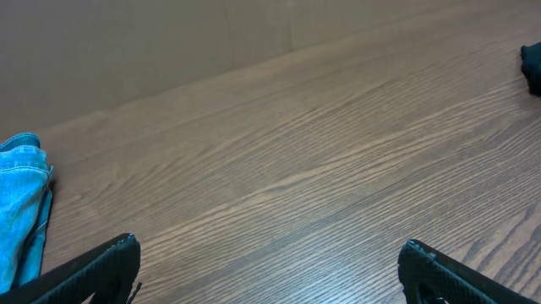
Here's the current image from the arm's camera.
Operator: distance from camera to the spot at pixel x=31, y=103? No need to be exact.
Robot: 49 centimetres
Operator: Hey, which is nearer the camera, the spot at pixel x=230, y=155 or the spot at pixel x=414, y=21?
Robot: the spot at pixel x=230, y=155
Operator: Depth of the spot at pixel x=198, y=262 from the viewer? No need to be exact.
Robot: 26 centimetres
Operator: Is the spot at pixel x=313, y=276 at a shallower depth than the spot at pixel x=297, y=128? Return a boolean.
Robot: true
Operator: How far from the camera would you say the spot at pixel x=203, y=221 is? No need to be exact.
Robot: 30 centimetres
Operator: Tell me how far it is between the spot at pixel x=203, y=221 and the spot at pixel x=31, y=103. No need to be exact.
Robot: 44 centimetres
